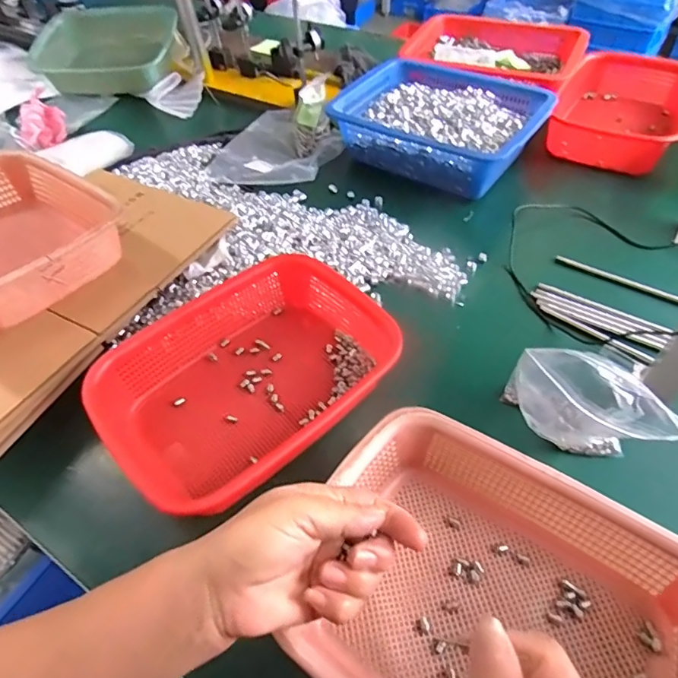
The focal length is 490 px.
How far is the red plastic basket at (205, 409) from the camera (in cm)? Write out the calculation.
Opposite edges: (124, 474), (370, 296)
Real size ≈ 32.3 cm
Apparent size = √((370 - 124)² + (474 - 296)²) = 304 px
Distance from the camera = focal length × real size / apparent size = 490 × 32.3 / 304 = 52.1 cm
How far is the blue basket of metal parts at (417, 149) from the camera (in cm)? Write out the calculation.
Opposite edges: (342, 90), (522, 149)
Real size ≈ 32.0 cm
Apparent size = √((522 - 342)² + (149 - 90)²) = 189 px
Distance from the camera = focal length × real size / apparent size = 490 × 32.0 / 189 = 83.0 cm
